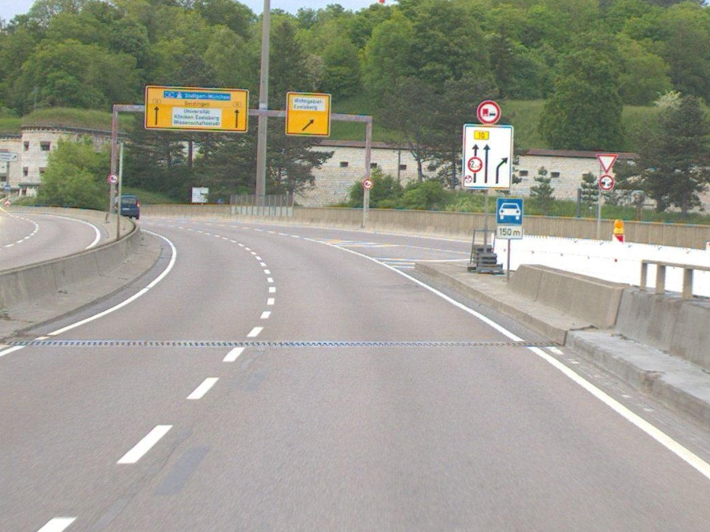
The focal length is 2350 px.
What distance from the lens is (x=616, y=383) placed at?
78.9ft

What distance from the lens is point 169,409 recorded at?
20.3 meters

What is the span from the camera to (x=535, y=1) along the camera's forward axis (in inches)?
2289

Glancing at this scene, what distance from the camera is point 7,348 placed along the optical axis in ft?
96.1

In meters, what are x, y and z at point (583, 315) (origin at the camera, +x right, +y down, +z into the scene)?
(3.51, 0.76, 36.01)

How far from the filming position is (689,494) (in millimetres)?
13908

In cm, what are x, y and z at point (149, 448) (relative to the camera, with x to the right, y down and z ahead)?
(-146, 128, 1666)

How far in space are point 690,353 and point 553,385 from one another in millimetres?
2452

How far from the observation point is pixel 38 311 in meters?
37.6

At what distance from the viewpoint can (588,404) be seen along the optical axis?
68.1 ft

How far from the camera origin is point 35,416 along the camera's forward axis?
19414mm

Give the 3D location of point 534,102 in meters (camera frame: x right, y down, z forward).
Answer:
(4.50, -4.06, 58.48)

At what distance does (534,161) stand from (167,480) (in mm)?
44191

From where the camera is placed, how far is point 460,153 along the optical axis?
58608mm

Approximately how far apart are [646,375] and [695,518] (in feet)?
36.3
